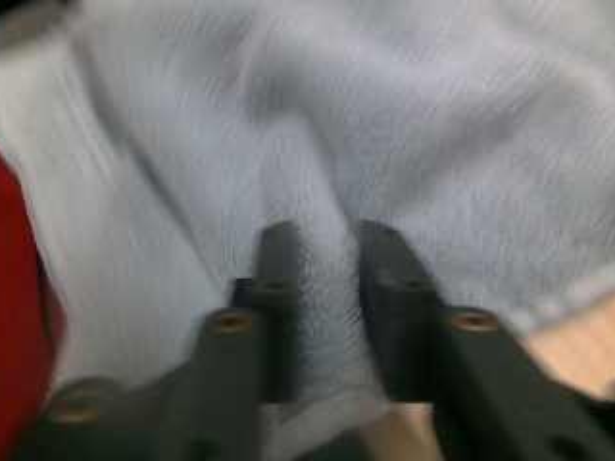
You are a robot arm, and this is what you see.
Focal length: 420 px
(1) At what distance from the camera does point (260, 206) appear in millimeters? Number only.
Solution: 135
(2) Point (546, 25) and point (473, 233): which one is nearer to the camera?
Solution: point (473, 233)
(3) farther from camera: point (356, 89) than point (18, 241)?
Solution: no
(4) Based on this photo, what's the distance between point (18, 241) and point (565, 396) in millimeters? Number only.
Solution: 201
